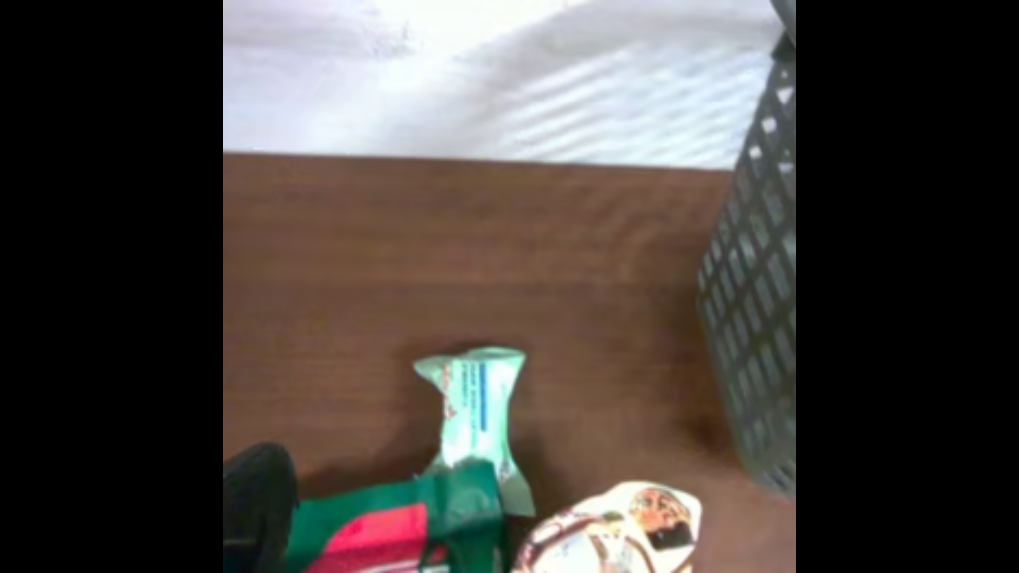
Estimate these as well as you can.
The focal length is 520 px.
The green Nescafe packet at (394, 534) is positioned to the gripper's left.
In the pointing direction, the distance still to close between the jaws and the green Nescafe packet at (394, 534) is 0.144 metres.
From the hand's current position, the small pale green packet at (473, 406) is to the left.
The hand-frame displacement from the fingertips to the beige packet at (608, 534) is 0.023 metres to the right, 0.189 metres down and 0.136 metres forward.
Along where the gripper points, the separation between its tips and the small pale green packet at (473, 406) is 0.213 metres.
